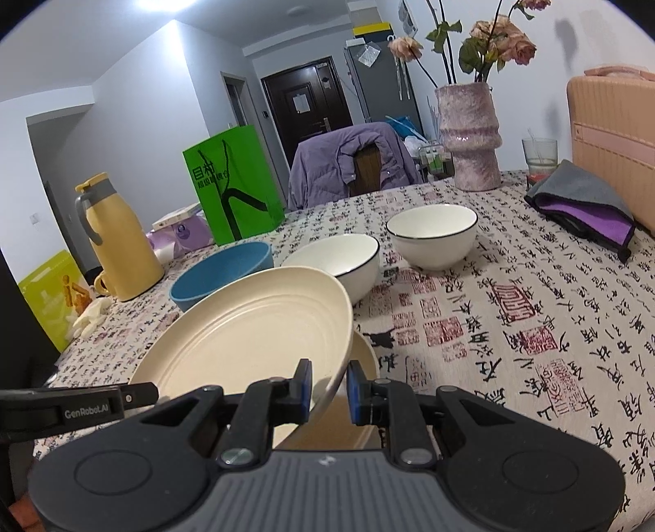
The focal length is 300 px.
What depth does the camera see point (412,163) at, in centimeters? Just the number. 123.2
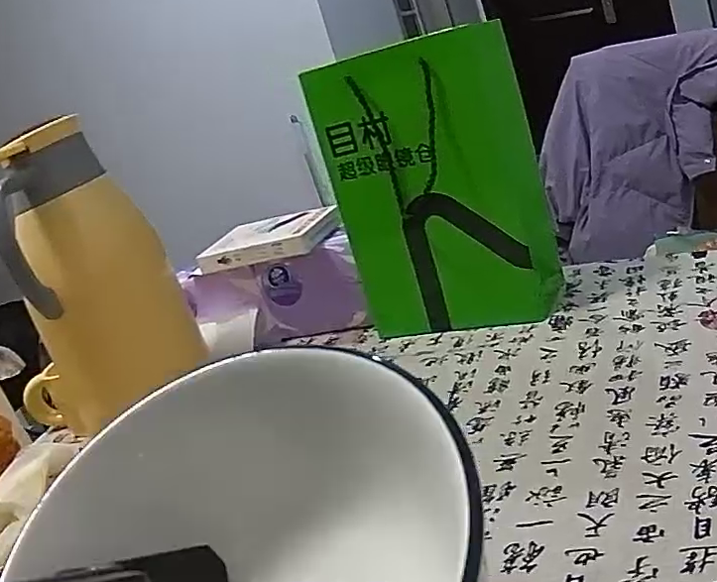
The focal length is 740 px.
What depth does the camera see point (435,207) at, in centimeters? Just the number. 65.8
